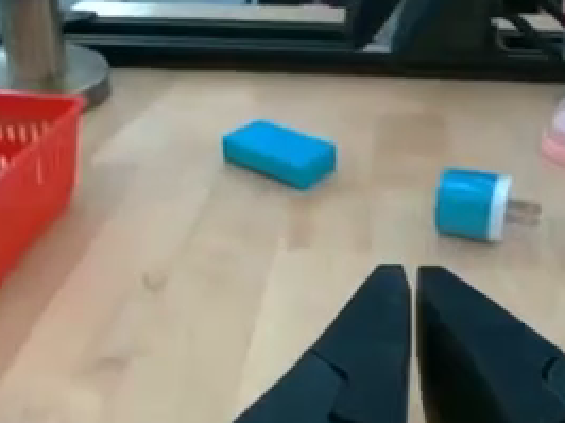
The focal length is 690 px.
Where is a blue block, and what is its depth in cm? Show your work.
Position in the image: (268, 149)
Opposite edges: (227, 135), (331, 171)
Apparent size = √((331 − 227)² + (171 − 135)²) = 110 px
True size ≈ 6.7 cm
Depth = focal length × true size ÷ apparent size = 690 × 6.7 ÷ 110 = 42.0 cm
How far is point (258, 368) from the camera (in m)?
0.274
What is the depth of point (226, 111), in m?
0.483
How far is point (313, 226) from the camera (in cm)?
36.0
